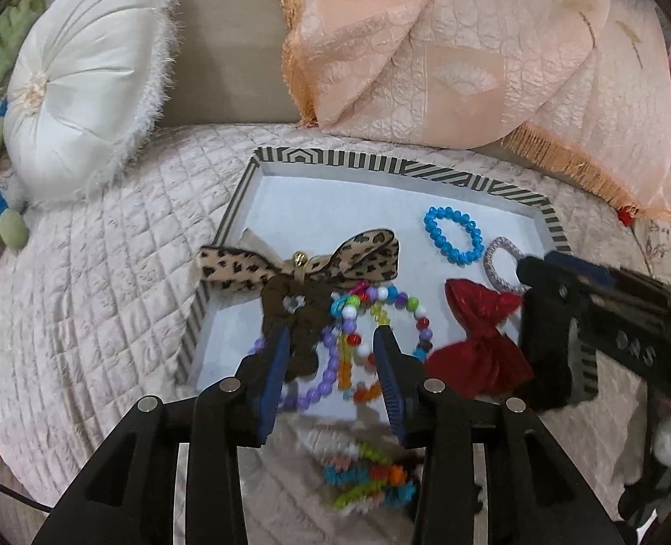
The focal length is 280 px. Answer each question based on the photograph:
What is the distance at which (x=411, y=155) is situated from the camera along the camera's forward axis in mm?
321

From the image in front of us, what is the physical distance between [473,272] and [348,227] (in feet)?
0.403

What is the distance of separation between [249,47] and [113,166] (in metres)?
0.240

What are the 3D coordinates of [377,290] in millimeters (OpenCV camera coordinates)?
(30, 13, 203)

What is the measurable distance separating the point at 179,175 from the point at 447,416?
0.350 metres

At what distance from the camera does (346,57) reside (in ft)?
0.821

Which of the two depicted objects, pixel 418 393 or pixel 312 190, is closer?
pixel 418 393

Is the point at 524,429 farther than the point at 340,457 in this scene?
No

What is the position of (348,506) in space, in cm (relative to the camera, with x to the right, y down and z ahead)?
(0.9, 14.5, 12.9)

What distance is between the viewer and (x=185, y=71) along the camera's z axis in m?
0.295

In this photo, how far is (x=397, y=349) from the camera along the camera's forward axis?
0.101 metres

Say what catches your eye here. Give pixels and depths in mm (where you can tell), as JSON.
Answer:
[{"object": "peach fringed blanket", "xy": [470, 56], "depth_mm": 227}, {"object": "blue bead bracelet", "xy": [453, 236]}, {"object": "white round cushion", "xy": [81, 84]}, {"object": "brown scrunchie", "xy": [292, 322]}, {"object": "grey hair tie", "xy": [499, 265]}, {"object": "leopard bow", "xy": [299, 263], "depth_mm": 216}]

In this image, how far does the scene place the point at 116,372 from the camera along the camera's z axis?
0.172 m

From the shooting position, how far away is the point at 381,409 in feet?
0.578

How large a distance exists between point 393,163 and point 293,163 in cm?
10.0

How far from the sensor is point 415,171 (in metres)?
0.260

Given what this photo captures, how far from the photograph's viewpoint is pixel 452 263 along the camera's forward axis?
238 mm

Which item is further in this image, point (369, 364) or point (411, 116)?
point (411, 116)
